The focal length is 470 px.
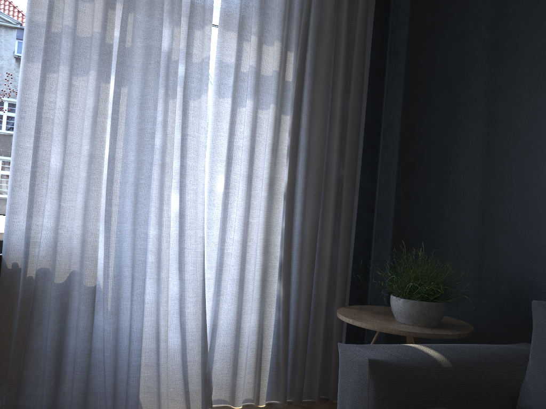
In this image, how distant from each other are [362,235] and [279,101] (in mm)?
1025

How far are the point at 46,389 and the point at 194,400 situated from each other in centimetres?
69

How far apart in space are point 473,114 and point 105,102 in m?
1.79

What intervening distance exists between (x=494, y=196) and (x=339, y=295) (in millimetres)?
997

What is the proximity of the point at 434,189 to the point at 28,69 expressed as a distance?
2090 mm

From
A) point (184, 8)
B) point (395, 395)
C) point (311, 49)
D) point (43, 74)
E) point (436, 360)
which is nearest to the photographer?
point (395, 395)

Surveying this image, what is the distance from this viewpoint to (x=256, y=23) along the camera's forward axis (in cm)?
256

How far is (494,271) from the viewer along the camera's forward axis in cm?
215

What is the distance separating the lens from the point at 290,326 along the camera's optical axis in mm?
2612

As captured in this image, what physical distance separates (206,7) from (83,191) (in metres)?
1.12

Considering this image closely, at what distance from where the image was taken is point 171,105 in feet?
7.59

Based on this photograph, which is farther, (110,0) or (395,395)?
(110,0)

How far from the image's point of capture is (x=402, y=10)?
2.98 m

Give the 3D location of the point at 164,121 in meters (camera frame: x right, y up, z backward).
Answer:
(-0.53, 0.45, -2.33)

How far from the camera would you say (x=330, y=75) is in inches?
105

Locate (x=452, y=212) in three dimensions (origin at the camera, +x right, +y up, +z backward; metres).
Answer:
(0.92, 0.00, -2.43)

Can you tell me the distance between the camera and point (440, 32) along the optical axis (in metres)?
2.63

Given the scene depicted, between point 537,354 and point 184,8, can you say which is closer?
point 537,354

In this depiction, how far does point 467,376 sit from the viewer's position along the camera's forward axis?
157 centimetres

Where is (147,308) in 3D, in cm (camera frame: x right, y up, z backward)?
(-61, -47, -231)

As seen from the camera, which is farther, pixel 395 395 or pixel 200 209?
pixel 200 209

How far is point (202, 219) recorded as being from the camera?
2.43m

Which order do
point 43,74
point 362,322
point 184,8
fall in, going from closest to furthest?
point 362,322 < point 43,74 < point 184,8
